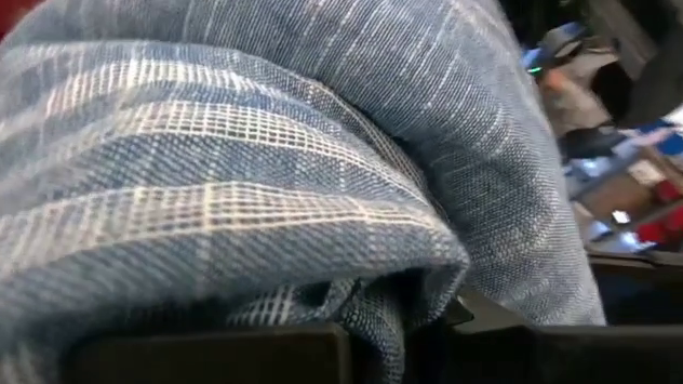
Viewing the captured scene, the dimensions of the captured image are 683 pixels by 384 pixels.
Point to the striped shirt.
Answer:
(369, 301)

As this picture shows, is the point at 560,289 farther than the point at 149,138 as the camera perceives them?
Yes

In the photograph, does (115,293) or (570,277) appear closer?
(115,293)

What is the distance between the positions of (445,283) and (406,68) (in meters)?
0.050

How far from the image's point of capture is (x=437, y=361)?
64 mm

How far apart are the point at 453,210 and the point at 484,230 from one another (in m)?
0.011

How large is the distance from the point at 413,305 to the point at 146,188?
0.173 feet

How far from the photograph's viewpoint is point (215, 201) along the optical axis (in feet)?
0.189

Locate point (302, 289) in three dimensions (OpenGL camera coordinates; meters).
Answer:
(-0.007, -0.017, -0.061)

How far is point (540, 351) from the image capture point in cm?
3.5

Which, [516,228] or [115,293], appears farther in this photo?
[516,228]

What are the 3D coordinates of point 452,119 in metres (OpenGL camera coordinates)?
(0.029, 0.019, -0.091)

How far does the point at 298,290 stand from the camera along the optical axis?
6.0 centimetres

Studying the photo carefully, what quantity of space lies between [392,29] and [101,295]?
0.255 ft

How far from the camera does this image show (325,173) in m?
0.067

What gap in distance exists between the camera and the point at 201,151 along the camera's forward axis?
0.061 m

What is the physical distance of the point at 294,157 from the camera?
0.066m

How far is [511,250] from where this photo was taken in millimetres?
107
